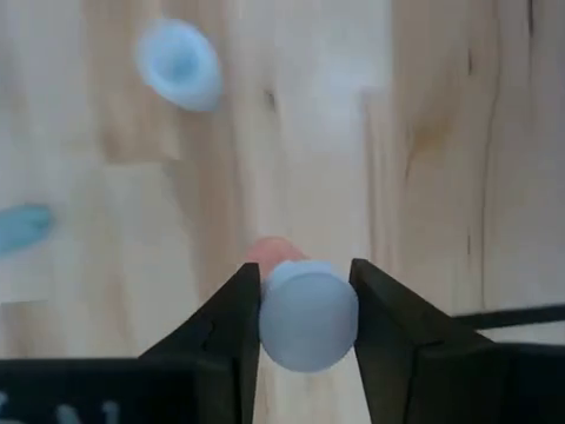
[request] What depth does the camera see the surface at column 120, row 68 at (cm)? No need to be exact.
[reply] About 22 cm
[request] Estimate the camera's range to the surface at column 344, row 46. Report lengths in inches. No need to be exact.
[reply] About 9 in
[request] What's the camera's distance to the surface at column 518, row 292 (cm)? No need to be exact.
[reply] About 25 cm
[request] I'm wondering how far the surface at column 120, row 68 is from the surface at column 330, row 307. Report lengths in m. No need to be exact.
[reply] About 0.19 m
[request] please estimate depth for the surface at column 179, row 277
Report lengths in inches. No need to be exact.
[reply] About 9 in
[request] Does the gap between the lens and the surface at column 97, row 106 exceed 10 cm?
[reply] Yes
